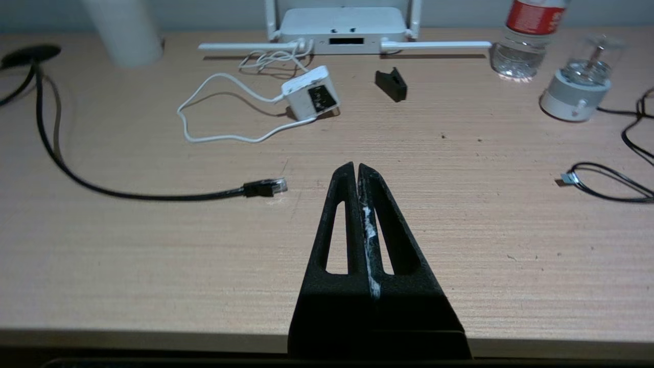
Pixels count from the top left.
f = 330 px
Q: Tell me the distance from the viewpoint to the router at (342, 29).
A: 21.5 inches.
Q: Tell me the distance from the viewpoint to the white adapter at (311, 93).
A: 15.6 inches.
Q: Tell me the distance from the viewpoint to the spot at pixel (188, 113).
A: 16.7 inches.
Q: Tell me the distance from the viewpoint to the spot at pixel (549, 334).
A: 8.9 inches.
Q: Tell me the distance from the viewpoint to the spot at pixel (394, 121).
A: 16.2 inches.
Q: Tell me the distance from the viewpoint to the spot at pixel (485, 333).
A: 8.9 inches.
